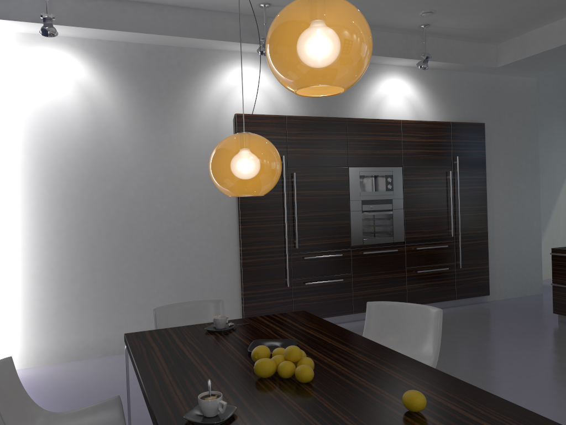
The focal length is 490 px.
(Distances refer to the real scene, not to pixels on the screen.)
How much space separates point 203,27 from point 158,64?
1.98 ft

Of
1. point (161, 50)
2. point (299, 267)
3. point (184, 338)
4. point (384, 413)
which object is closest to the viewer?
point (384, 413)

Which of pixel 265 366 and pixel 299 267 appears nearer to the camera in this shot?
pixel 265 366

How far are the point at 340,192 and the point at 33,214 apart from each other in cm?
333

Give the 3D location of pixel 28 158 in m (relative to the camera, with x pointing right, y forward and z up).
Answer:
(-2.44, 4.69, 0.52)

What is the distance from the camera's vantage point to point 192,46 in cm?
526

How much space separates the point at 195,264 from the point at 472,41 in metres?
4.53

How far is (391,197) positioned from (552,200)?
13.5 ft

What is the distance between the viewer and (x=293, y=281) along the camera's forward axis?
569 centimetres

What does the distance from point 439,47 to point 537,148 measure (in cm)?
238

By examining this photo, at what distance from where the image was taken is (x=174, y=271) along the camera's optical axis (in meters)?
5.23

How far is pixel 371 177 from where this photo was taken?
6.41 metres

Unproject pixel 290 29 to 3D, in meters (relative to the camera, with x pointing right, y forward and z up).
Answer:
(0.02, 1.50, 0.56)

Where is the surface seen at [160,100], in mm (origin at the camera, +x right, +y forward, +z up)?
(-1291, 5169, 1180)

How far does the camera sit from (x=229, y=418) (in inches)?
63.6

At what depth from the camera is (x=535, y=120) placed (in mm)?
7259

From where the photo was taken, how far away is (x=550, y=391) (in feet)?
12.1

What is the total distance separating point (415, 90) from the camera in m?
6.42

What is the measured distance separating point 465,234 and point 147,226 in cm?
420

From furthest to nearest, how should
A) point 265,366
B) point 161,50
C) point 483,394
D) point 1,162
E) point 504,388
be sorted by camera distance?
point 161,50
point 1,162
point 504,388
point 265,366
point 483,394

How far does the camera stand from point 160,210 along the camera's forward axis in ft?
17.0

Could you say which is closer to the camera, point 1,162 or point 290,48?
point 290,48

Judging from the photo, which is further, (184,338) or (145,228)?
(145,228)
